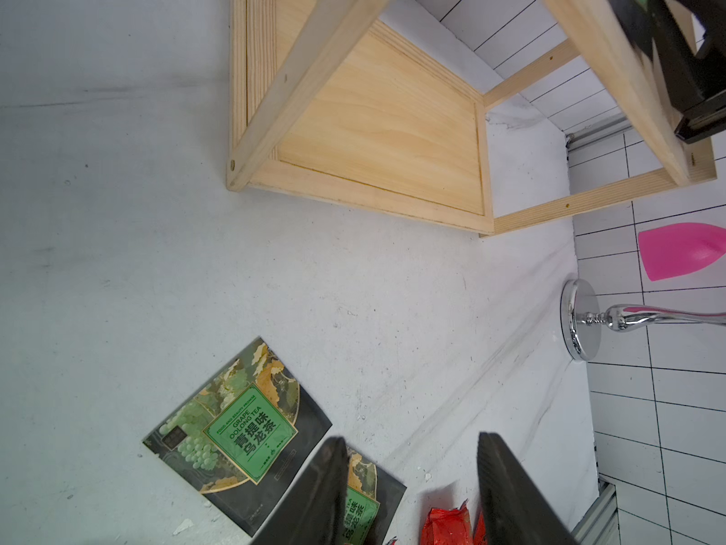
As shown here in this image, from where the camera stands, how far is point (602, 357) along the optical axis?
1.985ft

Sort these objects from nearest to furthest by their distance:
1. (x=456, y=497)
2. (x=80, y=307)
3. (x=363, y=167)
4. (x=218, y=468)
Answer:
(x=80, y=307), (x=218, y=468), (x=363, y=167), (x=456, y=497)

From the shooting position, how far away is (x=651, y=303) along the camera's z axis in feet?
1.769

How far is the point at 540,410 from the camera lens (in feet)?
1.467

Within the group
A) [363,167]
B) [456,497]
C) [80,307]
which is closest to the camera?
[80,307]

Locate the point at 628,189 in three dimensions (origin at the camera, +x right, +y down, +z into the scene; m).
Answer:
(0.248, -0.073, 0.255)

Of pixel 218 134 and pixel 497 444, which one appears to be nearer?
pixel 497 444

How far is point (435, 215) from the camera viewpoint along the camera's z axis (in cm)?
31.5

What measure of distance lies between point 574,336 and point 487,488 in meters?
0.560

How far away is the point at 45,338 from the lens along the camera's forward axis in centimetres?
17.4

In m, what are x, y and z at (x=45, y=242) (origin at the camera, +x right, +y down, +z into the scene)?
(-0.158, -0.014, 0.178)

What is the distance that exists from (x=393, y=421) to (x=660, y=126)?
0.282 m

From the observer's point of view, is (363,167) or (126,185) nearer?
(126,185)

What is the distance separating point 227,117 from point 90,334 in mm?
152

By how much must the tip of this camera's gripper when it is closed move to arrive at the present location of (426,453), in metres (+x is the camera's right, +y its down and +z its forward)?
(0.053, 0.121, 0.210)

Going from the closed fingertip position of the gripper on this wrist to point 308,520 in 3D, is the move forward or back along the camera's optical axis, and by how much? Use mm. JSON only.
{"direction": "back", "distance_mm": 29}

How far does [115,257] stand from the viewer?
7.55 inches

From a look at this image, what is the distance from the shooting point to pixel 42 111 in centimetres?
18.3

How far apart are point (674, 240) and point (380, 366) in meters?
0.504

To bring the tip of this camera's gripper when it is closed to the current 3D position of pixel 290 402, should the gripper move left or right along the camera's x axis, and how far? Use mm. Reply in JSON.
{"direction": "left", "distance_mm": 65}

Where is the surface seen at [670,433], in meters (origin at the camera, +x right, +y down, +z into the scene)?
(0.583, 0.287, 0.505)

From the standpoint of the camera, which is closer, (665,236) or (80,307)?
(80,307)

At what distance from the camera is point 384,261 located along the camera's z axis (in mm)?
301

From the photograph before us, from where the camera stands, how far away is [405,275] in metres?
0.316

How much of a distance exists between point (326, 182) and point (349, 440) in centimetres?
19.9

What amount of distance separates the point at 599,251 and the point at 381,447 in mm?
643

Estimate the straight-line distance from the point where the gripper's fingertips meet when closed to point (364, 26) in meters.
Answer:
0.126
